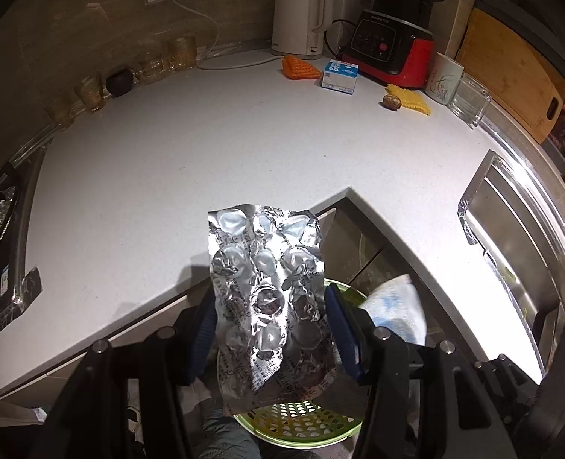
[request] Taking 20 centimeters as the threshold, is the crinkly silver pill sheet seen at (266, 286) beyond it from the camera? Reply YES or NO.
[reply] NO
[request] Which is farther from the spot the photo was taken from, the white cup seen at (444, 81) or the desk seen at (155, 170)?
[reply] The white cup is farther.
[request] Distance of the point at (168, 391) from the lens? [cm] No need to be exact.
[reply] Around 5 centimeters.
